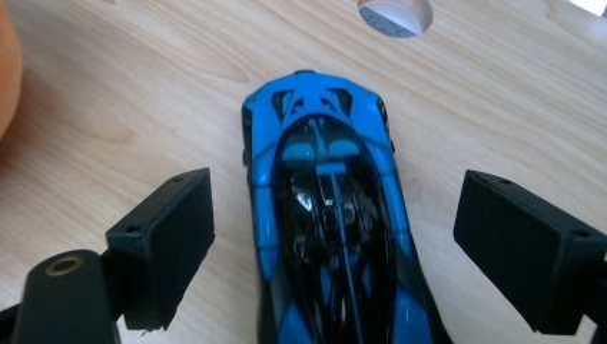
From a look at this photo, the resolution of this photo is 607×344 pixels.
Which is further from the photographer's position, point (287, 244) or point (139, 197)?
point (139, 197)

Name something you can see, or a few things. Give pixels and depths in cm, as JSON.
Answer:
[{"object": "blue toy car", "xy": [325, 215], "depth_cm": 12.0}]

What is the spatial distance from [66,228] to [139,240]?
105 millimetres

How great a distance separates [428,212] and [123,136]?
0.156m

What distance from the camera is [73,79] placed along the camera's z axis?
0.164 meters

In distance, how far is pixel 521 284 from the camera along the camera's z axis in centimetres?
7.2

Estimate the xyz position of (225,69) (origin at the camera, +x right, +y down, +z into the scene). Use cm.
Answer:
(-4.3, -5.7, 17.3)

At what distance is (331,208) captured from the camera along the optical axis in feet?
0.398

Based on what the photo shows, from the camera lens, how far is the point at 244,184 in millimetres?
151

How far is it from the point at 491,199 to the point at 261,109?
96mm

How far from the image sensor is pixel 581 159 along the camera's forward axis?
0.170 m

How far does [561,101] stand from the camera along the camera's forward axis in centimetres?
18.3

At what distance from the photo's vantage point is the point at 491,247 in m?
0.081

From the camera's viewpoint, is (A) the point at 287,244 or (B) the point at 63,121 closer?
(A) the point at 287,244

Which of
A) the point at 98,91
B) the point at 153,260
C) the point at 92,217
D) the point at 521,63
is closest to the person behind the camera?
the point at 153,260

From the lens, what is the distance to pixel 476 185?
0.284ft

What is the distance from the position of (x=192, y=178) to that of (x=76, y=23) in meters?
0.160

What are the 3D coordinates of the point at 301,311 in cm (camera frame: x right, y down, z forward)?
(-0.1, 4.8, 10.7)
